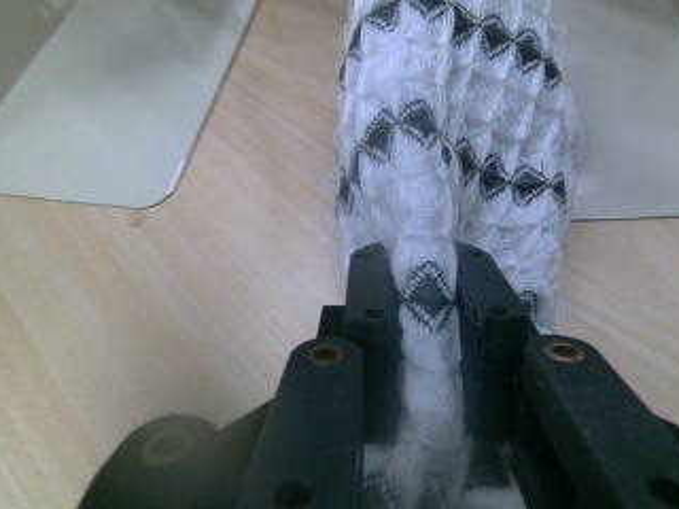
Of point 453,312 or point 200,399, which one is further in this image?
point 200,399

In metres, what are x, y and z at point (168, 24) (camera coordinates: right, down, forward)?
(-0.072, -0.098, 0.201)

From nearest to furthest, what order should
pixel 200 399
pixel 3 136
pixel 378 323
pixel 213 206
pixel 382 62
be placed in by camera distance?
1. pixel 378 323
2. pixel 382 62
3. pixel 200 399
4. pixel 213 206
5. pixel 3 136

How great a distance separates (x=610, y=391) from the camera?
58 mm

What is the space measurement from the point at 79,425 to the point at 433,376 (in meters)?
0.096

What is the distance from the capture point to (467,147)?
0.337 ft

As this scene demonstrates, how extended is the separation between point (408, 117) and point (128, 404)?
100mm

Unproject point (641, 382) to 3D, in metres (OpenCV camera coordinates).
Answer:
(0.074, 0.032, 0.107)

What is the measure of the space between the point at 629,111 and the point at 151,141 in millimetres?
165

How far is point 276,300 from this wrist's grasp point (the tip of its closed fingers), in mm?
41

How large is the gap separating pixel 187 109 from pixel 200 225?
5.3 cm

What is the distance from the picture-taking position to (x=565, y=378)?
0.061m

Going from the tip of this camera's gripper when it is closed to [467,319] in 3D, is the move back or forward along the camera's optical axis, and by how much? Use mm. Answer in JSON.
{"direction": "back", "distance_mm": 33}

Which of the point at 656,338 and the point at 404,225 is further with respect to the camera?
the point at 656,338

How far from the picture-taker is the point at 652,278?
0.120 m

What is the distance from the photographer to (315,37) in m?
0.186

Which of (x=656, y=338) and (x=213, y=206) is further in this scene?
(x=213, y=206)

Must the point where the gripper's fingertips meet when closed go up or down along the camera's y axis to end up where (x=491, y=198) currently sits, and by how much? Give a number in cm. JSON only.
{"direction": "up", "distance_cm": 1.9}

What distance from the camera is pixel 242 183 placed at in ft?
0.505

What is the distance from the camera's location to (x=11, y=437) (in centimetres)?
12.3

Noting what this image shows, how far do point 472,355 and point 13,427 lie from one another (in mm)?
119

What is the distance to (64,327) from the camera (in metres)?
0.136

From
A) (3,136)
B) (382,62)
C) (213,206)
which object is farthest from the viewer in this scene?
(3,136)

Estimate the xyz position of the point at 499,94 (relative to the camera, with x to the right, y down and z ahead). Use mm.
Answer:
(38, -38, 107)

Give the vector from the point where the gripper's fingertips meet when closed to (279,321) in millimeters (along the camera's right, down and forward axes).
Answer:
(-34, 12, 17)

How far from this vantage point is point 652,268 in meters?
0.121
